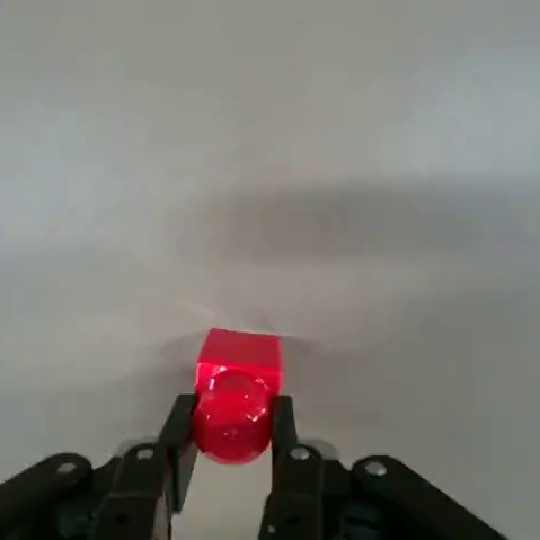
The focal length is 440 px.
Input: What's the minimum gripper opening that fits around the red block at pixel 235,397? Use millimeters. A rough figure will do. Number only.
Output: 27
Input: How far away does the red block at pixel 235,397 sit from the point where this was shot? Use millimeters. A rough figure will do. Number only.
Output: 140
